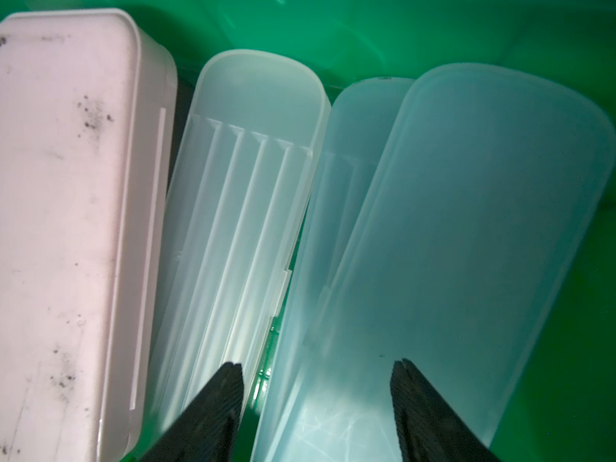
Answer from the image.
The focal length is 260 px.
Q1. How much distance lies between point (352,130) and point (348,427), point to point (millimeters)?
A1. 120

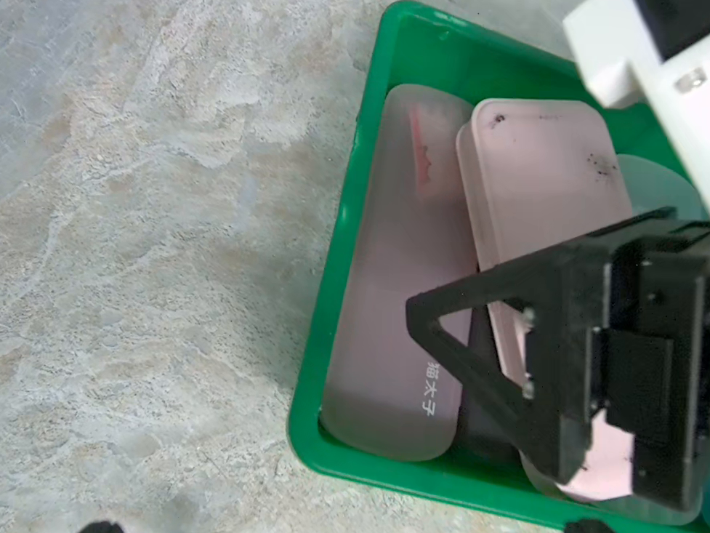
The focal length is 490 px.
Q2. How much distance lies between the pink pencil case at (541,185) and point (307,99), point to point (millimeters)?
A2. 155

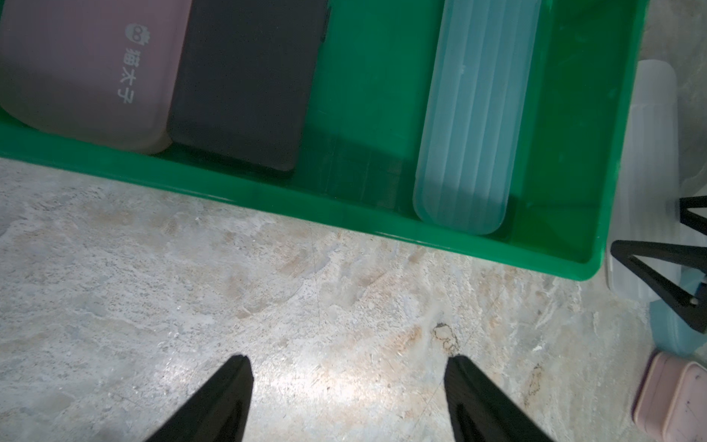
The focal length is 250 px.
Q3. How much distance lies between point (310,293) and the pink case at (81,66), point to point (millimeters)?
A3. 168

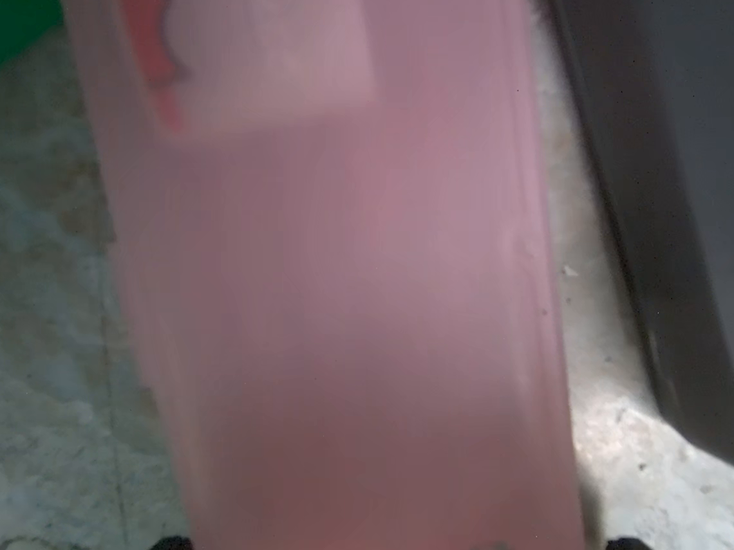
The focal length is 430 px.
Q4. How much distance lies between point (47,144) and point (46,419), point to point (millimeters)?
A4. 57

